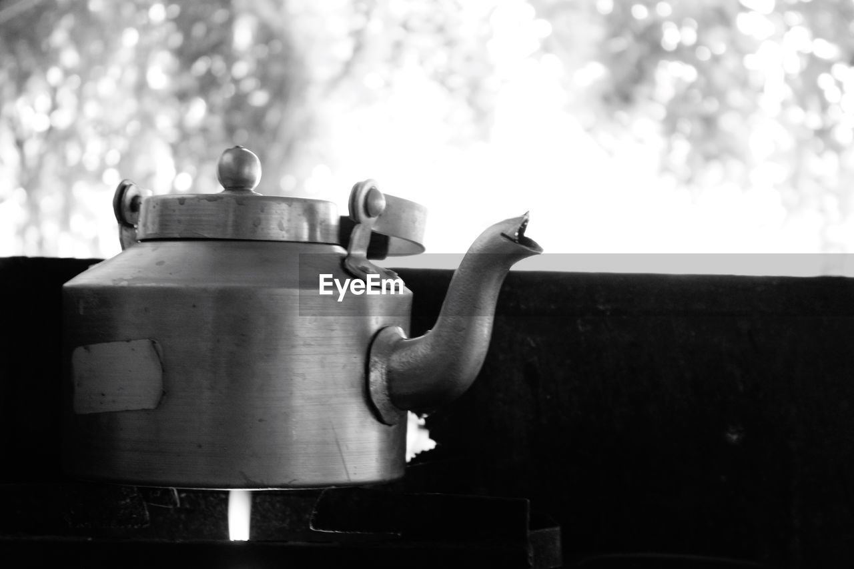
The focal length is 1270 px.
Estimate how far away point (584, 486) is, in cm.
91.9
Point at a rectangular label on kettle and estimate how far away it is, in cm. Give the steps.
Pixel: (117, 377)
Edge pixels: (73, 383), (162, 370)
Size in the image = √((162 - 73)² + (383 - 370)²) = 90 px
Actual size ≈ 5.2 cm
Distance from the camera = focal length · actual size / size in the image = 1270 · 5.2 / 90 = 73.4 cm
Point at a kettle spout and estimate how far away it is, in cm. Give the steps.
Pixel: (452, 331)
Edge pixels: (381, 419), (527, 215)
Size in the image = √((527 - 381)² + (419 - 215)²) = 251 px
Actual size ≈ 14.6 cm
Distance from the camera = focal length · actual size / size in the image = 1270 · 14.6 / 251 = 73.9 cm
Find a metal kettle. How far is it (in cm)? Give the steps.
Pixel: (265, 338)
Edge pixels: (67, 376), (538, 249)
Size in the image = √((538 - 67)² + (376 - 249)²) = 488 px
Actual size ≈ 28.3 cm
Distance from the camera = focal length · actual size / size in the image = 1270 · 28.3 / 488 = 73.6 cm
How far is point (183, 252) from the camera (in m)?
0.757
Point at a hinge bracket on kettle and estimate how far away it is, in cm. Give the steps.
Pixel: (363, 230)
Edge pixels: (363, 279), (366, 179)
Size in the image = √((366 - 363)² + (279 - 179)²) = 100 px
Actual size ≈ 6.1 cm
Distance from the camera = focal length · actual size / size in the image = 1270 · 6.1 / 100 = 77.5 cm
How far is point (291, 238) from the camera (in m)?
0.773
